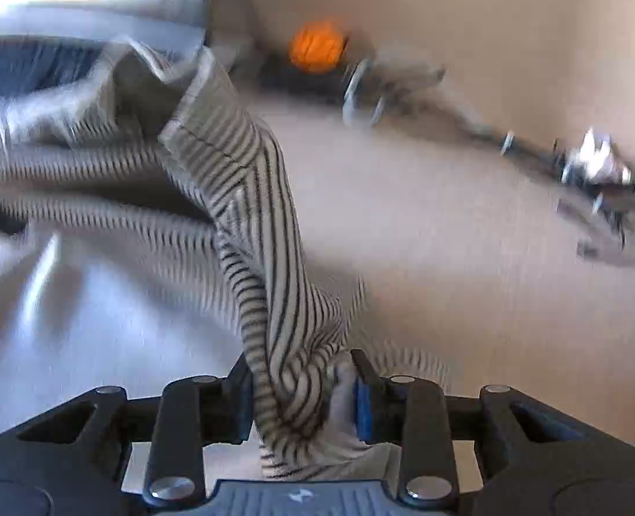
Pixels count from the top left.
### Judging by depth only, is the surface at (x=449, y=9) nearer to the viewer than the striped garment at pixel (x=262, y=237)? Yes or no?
No.

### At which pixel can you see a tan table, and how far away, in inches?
(x=472, y=271), 12 inches

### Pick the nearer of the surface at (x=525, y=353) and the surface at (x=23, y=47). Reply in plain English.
Looks like the surface at (x=525, y=353).

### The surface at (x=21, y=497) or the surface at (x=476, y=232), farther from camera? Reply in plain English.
The surface at (x=476, y=232).

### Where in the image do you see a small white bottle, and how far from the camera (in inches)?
I can't see the small white bottle here.

